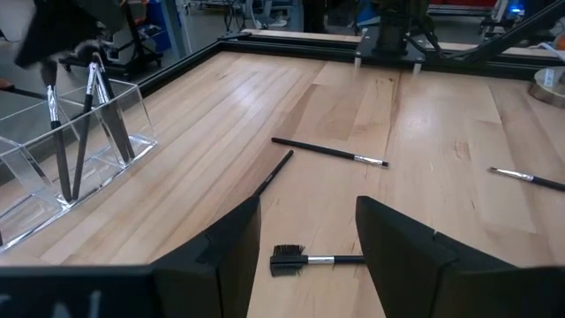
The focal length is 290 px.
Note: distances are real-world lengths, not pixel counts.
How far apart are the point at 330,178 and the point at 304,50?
0.38 metres

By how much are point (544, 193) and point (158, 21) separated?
338.6cm

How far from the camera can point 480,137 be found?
1.151ft

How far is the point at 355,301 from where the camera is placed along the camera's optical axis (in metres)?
0.20

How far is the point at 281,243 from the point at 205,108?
0.27 m

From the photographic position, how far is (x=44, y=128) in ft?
1.07

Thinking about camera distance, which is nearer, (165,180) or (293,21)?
(165,180)

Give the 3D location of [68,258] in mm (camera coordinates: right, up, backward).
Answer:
(-181, -81, -236)

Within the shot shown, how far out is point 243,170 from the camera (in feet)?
1.04

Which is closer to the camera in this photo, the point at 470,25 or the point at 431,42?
the point at 431,42

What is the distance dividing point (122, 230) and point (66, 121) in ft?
0.44

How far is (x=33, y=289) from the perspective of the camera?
3.4cm

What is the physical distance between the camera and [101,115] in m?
0.29

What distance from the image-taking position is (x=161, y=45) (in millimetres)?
2968

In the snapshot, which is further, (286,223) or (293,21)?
(293,21)

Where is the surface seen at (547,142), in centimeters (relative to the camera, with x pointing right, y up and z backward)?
(31.4, 2.3, -33.8)

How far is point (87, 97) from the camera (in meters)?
0.30

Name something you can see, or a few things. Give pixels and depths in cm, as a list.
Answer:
- brush [314, 260]: 22.5 cm
